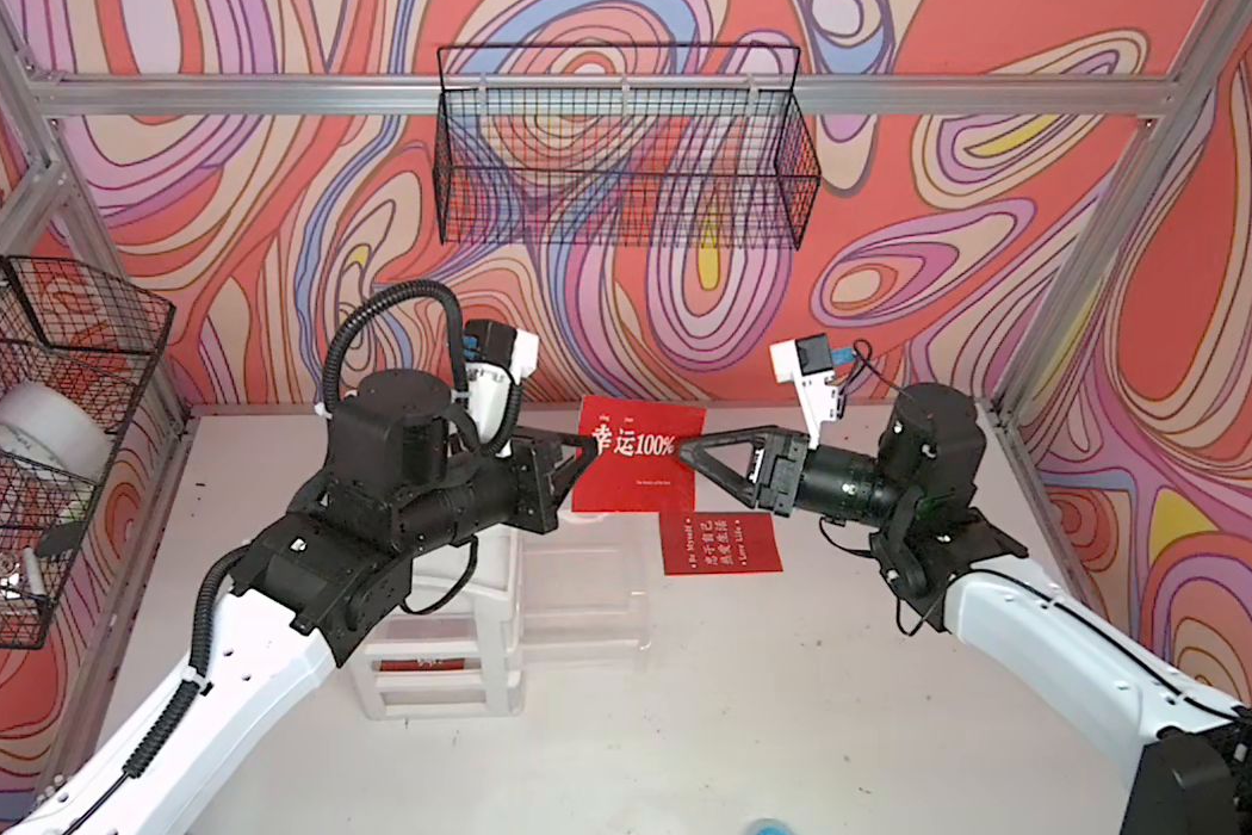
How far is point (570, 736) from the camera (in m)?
0.93
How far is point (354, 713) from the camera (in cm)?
93.3
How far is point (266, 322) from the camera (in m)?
1.16
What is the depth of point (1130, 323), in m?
1.04
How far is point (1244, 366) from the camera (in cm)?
84.0
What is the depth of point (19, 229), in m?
0.86
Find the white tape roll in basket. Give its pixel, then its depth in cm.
(25, 419), 76.7 cm
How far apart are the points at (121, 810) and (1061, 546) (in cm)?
113.0
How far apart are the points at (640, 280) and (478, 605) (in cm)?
54.8
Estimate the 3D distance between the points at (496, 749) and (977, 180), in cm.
84.8
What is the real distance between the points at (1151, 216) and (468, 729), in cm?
95.0
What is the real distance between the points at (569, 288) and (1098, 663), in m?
0.78
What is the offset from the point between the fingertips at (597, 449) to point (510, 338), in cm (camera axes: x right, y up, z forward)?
-6.5, 7.3, -7.8
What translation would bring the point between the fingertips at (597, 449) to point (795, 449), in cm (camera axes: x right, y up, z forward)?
15.3, 0.0, -0.7
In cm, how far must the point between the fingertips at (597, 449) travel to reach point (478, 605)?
18.6
